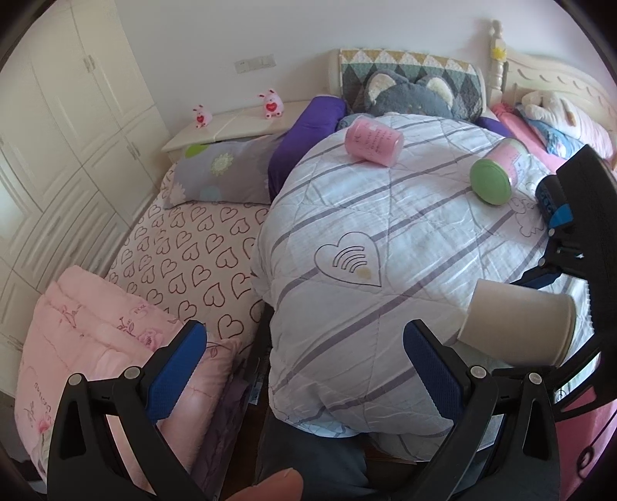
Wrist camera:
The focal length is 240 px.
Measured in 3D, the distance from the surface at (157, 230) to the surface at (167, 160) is 95.0 cm.
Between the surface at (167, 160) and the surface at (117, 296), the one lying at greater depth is the surface at (167, 160).
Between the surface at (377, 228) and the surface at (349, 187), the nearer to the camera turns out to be the surface at (377, 228).
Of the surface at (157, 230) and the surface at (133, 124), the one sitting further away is the surface at (133, 124).
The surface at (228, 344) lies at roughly 52.5 cm from the camera.
